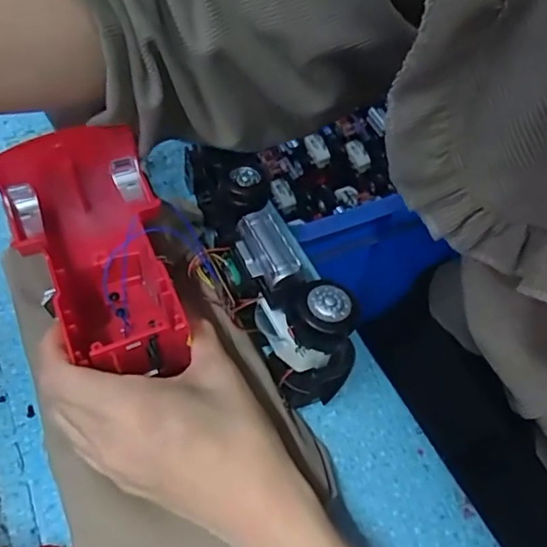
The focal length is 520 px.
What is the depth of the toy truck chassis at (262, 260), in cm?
33.3
